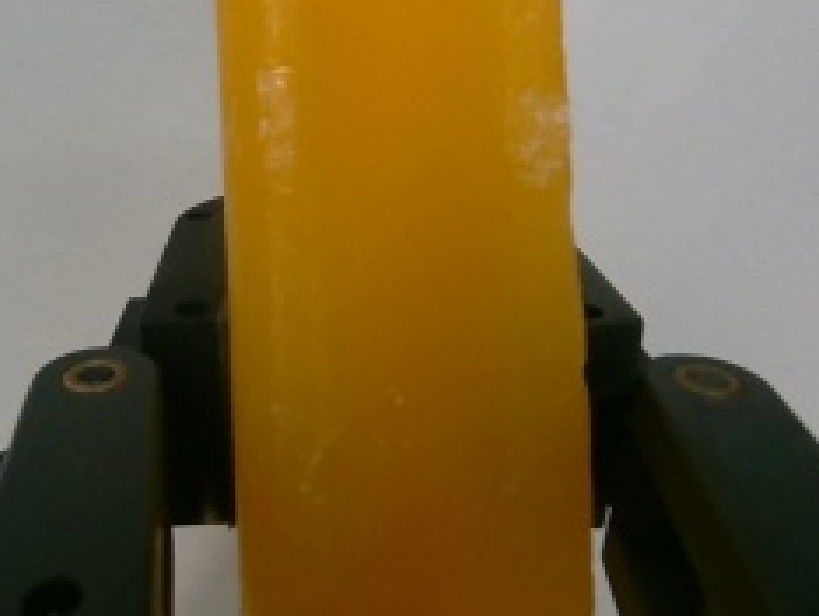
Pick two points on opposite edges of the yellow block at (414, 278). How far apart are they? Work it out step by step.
Physical size ≈ 3.4 cm
Endpoints: (232, 286), (574, 272)
Apparent size = √((574 − 232)² + (286 − 272)²) = 342 px
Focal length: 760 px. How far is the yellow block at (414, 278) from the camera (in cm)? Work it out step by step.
Distance from the camera = focal length × physical size / apparent size = 760 × 3.4 / 342 = 7.6 cm
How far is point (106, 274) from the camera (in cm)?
16.2
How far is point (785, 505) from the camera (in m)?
0.060
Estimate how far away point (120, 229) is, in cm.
16.4
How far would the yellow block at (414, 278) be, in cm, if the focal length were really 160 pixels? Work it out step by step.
Distance from the camera = focal length × physical size / apparent size = 160 × 3.4 / 342 = 1.6 cm
